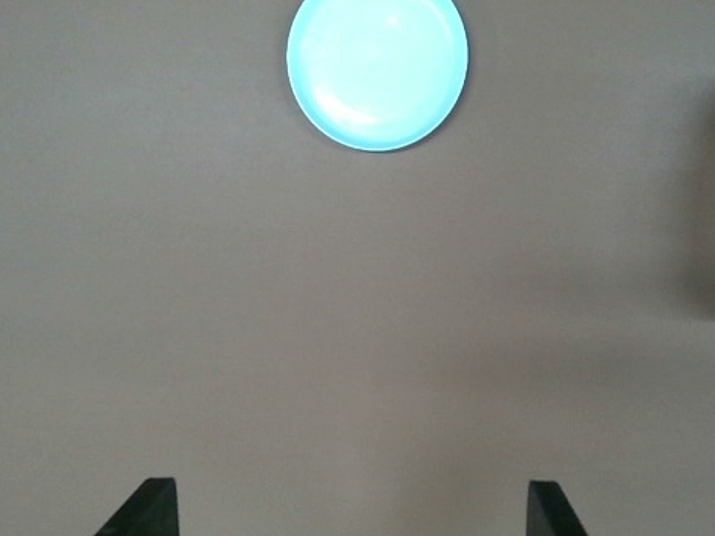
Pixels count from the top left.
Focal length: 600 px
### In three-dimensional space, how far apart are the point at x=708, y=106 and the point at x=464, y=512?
52.7cm

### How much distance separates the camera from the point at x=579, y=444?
66.9cm

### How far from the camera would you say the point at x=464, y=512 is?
69.6cm

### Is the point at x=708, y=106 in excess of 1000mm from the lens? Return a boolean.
False

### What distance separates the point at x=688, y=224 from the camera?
62.0cm

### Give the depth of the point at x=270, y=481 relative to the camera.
71.5cm

